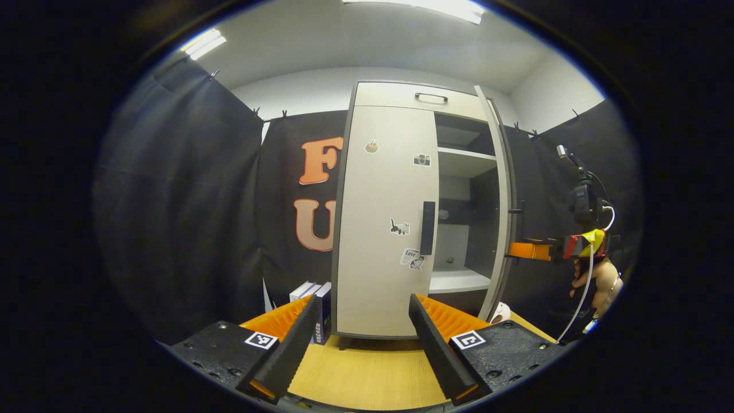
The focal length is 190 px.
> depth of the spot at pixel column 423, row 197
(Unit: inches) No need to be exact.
18 in.
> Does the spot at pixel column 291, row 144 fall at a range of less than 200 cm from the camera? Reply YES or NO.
YES.
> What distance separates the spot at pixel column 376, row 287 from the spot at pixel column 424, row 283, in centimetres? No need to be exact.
13 cm.
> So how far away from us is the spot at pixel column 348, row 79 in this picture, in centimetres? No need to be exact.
110 cm.
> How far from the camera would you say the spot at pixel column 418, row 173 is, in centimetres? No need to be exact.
47 cm.
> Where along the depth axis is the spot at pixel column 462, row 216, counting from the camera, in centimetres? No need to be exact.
74 cm.
